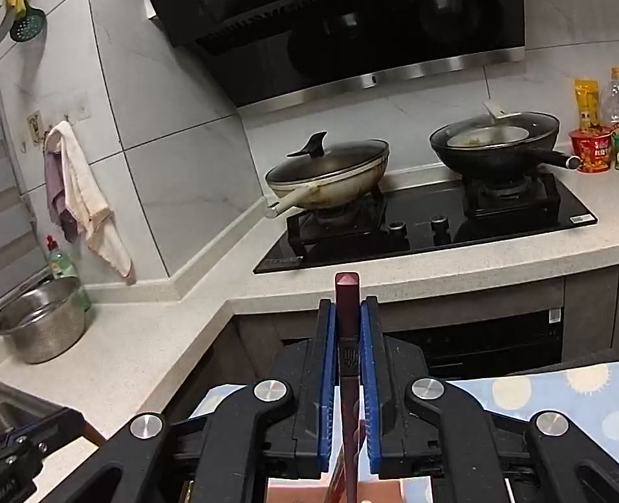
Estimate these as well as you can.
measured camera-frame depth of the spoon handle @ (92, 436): 0.21m
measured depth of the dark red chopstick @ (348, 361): 0.11m
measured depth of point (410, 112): 1.12m
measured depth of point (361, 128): 1.19m
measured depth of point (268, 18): 0.88m
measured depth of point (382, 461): 0.07m
